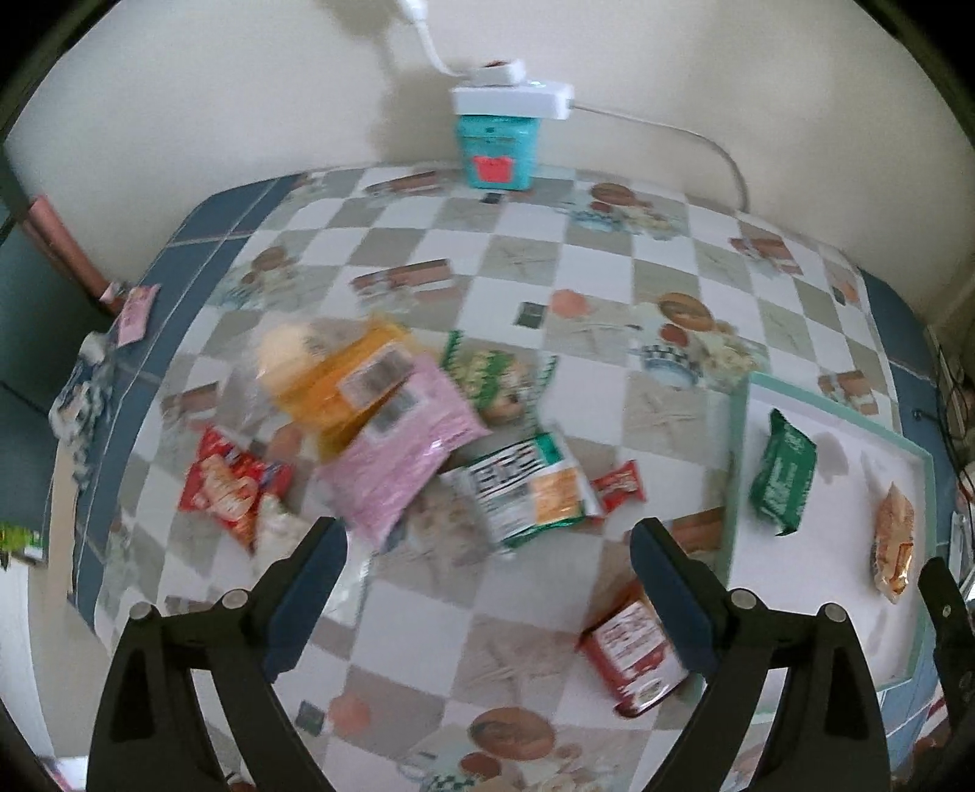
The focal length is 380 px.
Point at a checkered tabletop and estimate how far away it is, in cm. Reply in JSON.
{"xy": [610, 268], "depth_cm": 29.7}
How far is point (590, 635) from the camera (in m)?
0.17
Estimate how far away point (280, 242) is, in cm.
35.7
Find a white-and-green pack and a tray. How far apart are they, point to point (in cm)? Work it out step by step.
White-and-green pack: pixel (524, 488), depth ~ 20.3 cm
Tray: pixel (741, 463), depth ~ 19.5 cm
Gap in the image plane ~ 14.0 cm
Depth gap = 20.3 - 19.5 = 0.8 cm
Total distance = sqrt(gap in the image plane**2 + depth gap**2) = sqrt(14.0**2 + 0.8**2) = 14.0 cm
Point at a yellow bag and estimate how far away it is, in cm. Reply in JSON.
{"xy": [342, 384], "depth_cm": 22.1}
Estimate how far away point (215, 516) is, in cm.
19.8
